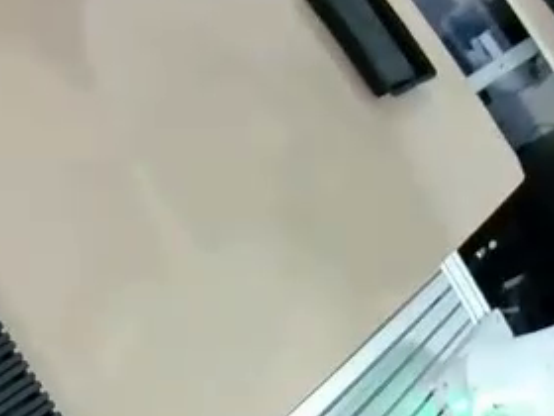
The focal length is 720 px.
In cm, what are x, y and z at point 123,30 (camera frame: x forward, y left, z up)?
(66.9, 14.4, 17.3)

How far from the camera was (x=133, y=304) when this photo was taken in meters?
0.541

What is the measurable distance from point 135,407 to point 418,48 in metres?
0.661

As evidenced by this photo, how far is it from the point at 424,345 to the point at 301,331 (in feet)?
1.301

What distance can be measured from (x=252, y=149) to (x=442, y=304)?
47.7 cm

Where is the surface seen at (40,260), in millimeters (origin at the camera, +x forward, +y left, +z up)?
(507, 173, -36)

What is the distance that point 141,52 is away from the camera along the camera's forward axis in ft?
2.198

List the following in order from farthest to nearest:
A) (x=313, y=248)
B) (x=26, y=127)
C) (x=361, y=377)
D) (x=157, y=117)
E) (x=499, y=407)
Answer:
(x=499, y=407), (x=361, y=377), (x=313, y=248), (x=157, y=117), (x=26, y=127)

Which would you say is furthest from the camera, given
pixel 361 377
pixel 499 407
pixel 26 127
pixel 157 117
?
pixel 499 407

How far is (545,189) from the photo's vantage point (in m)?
2.097

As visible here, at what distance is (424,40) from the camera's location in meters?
1.059

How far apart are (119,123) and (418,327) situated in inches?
22.01

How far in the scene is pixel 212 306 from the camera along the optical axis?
1.931ft

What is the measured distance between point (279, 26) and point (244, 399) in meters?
0.454

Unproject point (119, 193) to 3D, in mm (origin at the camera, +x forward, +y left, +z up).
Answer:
(582, 129, 13)

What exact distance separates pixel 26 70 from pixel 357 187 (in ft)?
1.235

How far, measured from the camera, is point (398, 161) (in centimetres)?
86.0

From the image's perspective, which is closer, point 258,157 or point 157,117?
point 157,117

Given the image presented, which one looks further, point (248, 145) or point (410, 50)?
point (410, 50)

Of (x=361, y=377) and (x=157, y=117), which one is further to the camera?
(x=361, y=377)

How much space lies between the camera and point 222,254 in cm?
62.2

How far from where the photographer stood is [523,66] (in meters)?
2.039

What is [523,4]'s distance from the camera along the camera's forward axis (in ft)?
6.005
